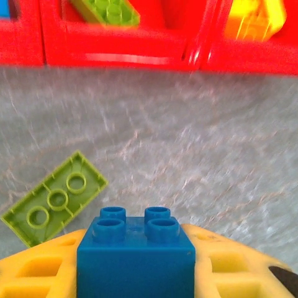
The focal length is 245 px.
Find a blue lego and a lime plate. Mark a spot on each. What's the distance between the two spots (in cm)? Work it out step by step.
Blue lego: pixel (135, 248), depth ≈ 6.4 cm
Lime plate: pixel (55, 197), depth ≈ 16.1 cm
Gap in the image plane ≈ 5.3 cm
Depth gap = 16.1 − 6.4 = 9.7 cm
Straight-line distance = √(gap in the image plane² + depth gap²) = √(5.3² + 9.7²) = 11.1 cm
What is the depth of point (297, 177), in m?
0.236
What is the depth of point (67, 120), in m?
0.196
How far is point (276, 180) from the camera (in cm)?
23.0
